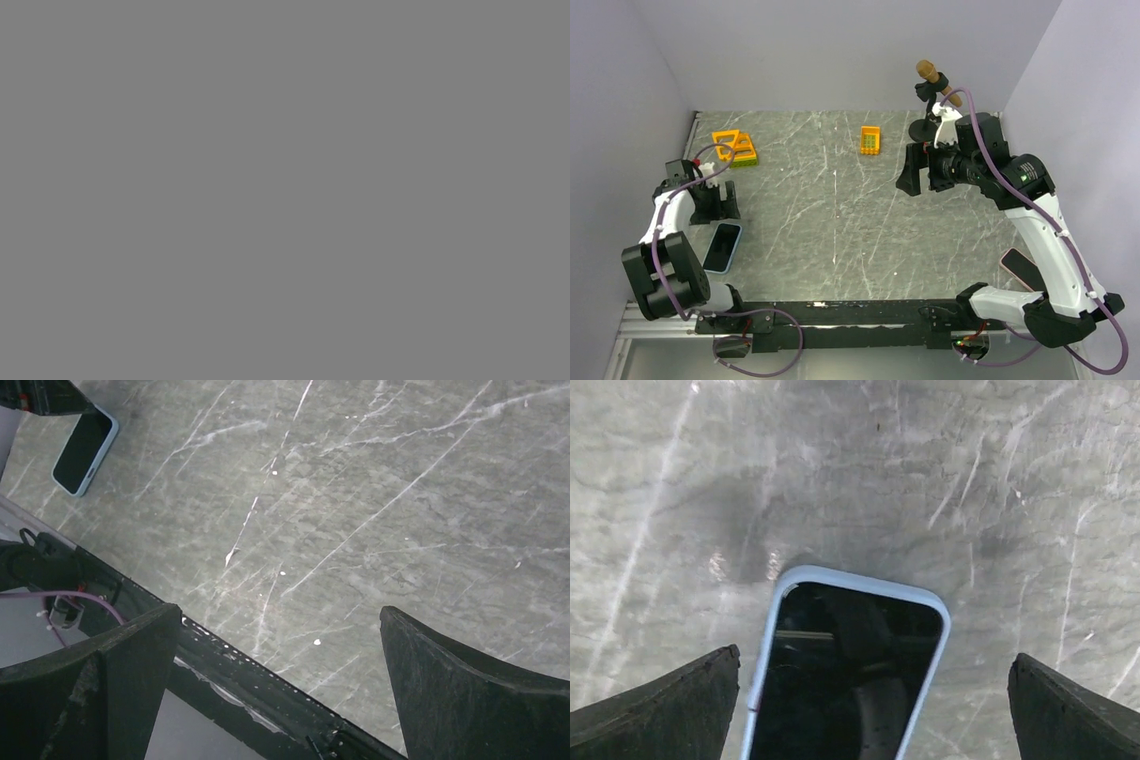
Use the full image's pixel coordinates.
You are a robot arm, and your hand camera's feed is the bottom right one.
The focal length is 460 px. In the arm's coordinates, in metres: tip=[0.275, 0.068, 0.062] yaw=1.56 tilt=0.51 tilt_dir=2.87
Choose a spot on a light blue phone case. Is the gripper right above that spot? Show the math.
Light blue phone case: pixel (842, 706)
Going straight down, the gripper lands at: (862, 607)
Gap right in the picture: about -0.010 m
Gap up in the picture: about -0.049 m
Picture right, in the arm's axes = (cos(yaw), sin(yaw)) = (cos(1.56), sin(1.56)) = (0.011, 1.000)
Picture up, in the arm's axes = (-sin(yaw), cos(yaw)) = (-1.000, 0.011)
Move = gap right * picture right + gap up * picture up = -0.010 * (0.011, 1.000) + (-0.049) * (-1.000, 0.011) = (0.049, -0.011) m
New position = tip + move = (0.275, 0.068) + (0.049, -0.011) = (0.324, 0.057) m
Length of the move = sqrt(0.049^2 + (-0.011)^2) = 0.050 m
Lined up (within 0.02 m)? 0.050 >= 0.02, so no
